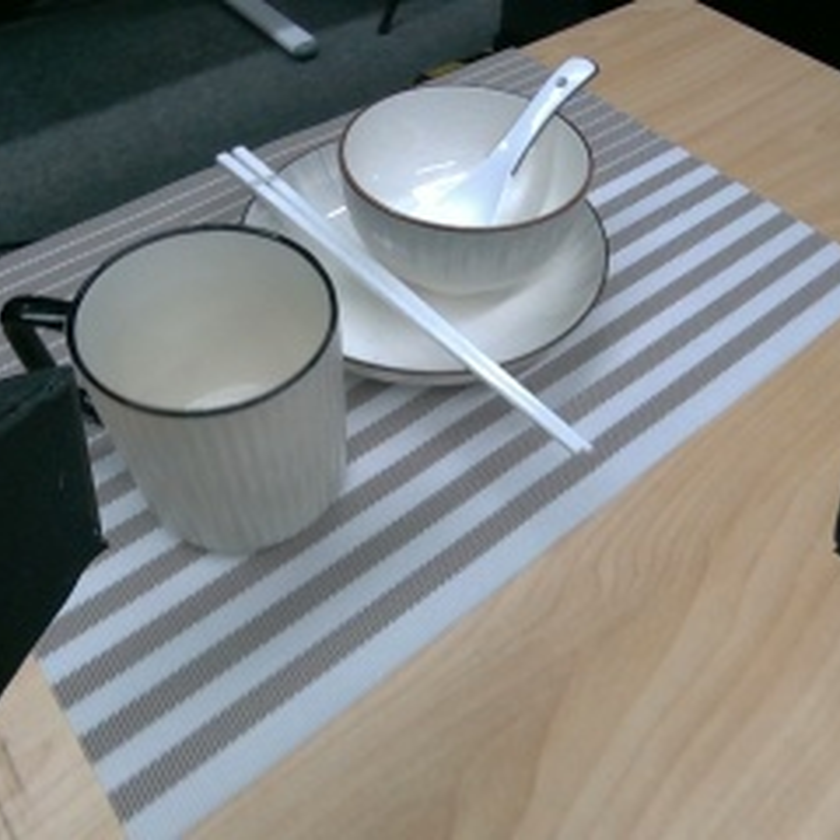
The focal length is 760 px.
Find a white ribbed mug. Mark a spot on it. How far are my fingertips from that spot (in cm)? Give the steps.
Where the fingertips would meet: at (454, 387), depth ~ 10.8 cm
White ribbed mug: at (201, 320), depth ~ 29.9 cm
Ahead = object depth - fingertip depth = 29.9 - 10.8 = 19.1 cm
Right of the fingertips ~ -9.1 cm
Down from the fingertips ~ -3.5 cm
Straight-line distance = sqrt(ahead**2 + right**2 + down**2) = sqrt(19.1**2 + (-9.1)**2 + (-3.5)**2) = 21.4 cm
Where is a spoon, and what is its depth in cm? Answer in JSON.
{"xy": [467, 201], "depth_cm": 37.6}
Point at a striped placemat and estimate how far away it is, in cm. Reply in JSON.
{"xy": [204, 652], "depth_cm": 28.1}
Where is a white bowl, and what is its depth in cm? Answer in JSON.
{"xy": [421, 134], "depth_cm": 38.2}
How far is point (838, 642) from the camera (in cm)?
29.3
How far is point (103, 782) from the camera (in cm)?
25.4
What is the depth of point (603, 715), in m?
0.273
